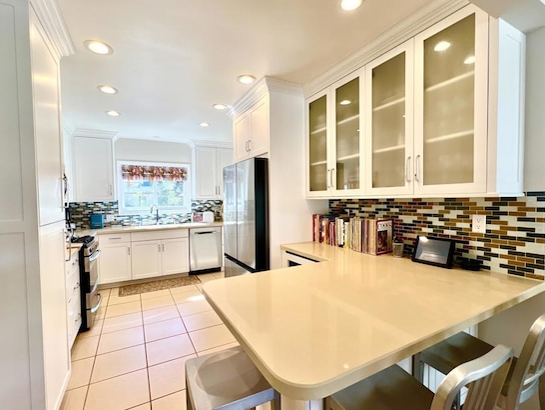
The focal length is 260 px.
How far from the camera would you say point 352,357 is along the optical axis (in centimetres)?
73

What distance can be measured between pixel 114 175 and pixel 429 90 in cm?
436

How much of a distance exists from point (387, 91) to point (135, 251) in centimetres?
383

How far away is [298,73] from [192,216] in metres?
3.49

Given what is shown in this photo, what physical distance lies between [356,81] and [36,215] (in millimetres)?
2181

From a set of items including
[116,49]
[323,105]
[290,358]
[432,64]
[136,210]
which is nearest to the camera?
[290,358]

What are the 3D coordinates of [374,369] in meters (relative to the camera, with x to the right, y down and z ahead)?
(0.28, 0.45, 0.72)

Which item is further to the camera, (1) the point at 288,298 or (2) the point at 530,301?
(2) the point at 530,301

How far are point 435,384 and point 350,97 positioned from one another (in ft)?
6.46

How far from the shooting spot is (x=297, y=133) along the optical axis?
2.60 metres

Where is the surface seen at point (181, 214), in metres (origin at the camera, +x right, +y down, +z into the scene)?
(-1.74, 0.18, 4.92)

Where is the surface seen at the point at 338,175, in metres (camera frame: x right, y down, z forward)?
(0.56, -0.25, 2.25)

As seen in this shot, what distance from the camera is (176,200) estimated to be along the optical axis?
4.91 m

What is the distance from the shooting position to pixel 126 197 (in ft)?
14.7

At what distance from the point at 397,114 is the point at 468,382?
1.55 m

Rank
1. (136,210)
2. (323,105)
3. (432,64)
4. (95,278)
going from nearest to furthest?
(432,64) < (323,105) < (95,278) < (136,210)

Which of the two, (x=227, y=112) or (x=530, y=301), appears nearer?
(x=530, y=301)

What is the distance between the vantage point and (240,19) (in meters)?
1.56

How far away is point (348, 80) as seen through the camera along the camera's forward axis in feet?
6.86

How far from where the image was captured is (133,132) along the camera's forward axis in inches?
163

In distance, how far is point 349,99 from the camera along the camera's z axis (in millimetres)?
2131

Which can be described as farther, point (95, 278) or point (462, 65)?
point (95, 278)

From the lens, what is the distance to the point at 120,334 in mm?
2503
